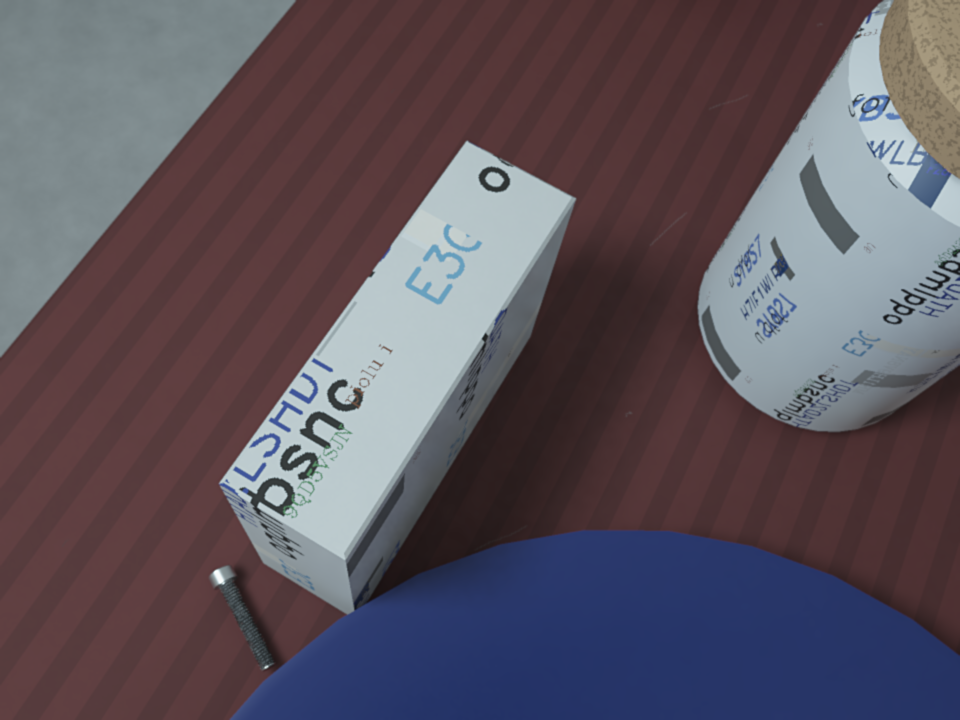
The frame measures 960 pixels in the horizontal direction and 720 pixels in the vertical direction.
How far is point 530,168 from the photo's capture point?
11.67 inches

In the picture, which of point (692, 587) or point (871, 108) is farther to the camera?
point (692, 587)

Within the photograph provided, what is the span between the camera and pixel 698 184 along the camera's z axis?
30.0 centimetres

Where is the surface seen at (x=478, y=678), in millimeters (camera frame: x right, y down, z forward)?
(0, 74, 223)

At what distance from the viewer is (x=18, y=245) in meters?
1.225

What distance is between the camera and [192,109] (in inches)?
52.44

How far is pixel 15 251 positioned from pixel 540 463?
1.151m

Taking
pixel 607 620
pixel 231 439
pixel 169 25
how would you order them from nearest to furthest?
1. pixel 607 620
2. pixel 231 439
3. pixel 169 25

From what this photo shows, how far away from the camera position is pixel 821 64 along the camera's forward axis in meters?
0.324

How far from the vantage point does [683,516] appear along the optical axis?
0.257 metres

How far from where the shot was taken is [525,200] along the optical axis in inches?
8.08

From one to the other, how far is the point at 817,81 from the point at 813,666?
193 mm

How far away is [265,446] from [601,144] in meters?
0.169

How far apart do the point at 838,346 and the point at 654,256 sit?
3.05 inches

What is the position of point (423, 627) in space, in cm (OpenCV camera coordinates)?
(-1.3, 6.2, 22.1)

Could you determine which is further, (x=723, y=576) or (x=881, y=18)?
(x=723, y=576)

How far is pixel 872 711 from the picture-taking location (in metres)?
0.227
